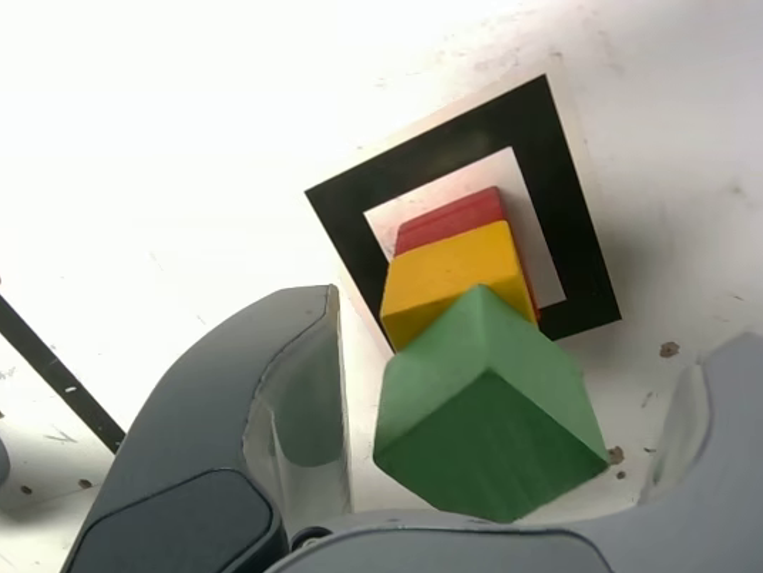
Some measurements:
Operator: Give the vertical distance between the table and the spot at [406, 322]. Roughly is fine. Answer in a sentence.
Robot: Its height is 8 cm.
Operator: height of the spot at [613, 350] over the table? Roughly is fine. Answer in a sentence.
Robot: It's 0 cm up.
